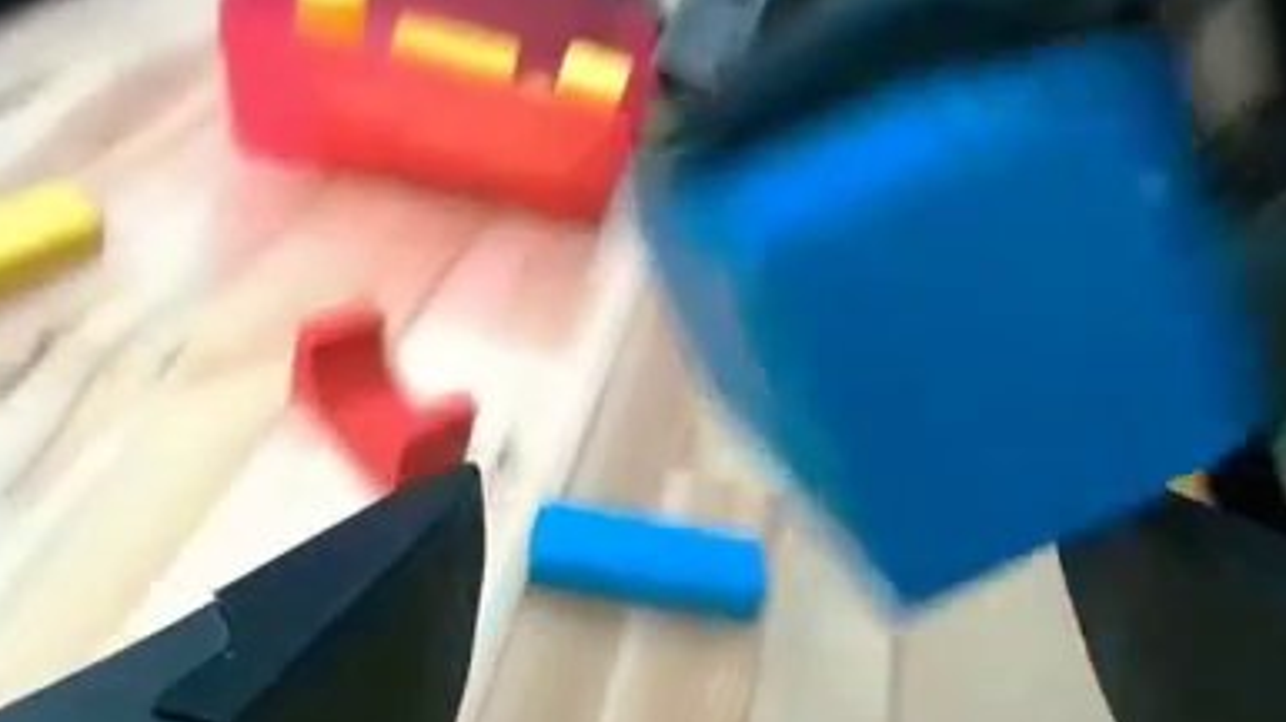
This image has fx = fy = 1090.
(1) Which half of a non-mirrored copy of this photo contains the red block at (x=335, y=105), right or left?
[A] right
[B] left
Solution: B
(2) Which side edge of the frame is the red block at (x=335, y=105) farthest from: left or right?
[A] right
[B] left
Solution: A
